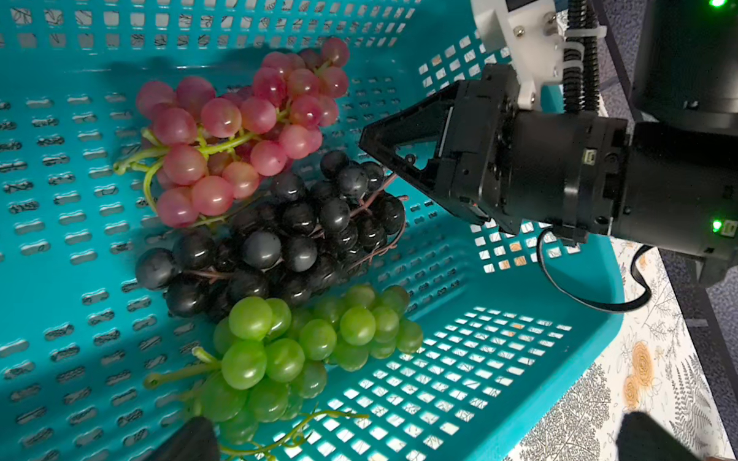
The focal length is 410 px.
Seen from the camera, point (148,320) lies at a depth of 21.9 cm.
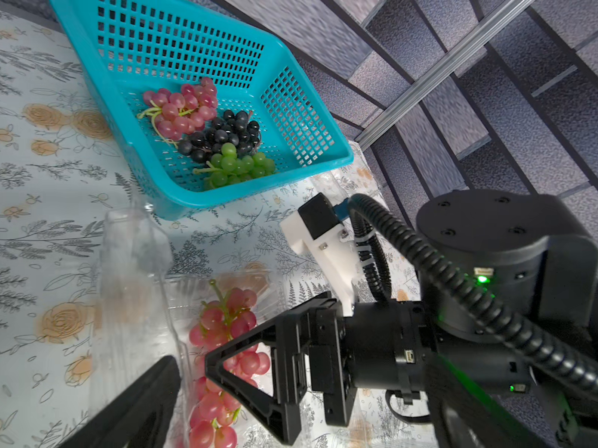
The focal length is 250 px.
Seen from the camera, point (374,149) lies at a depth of 82.4 cm.
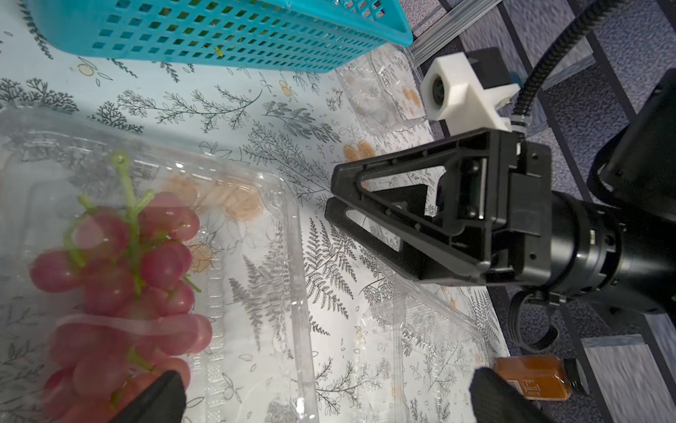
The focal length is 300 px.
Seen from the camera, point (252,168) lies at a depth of 24.6 cm.
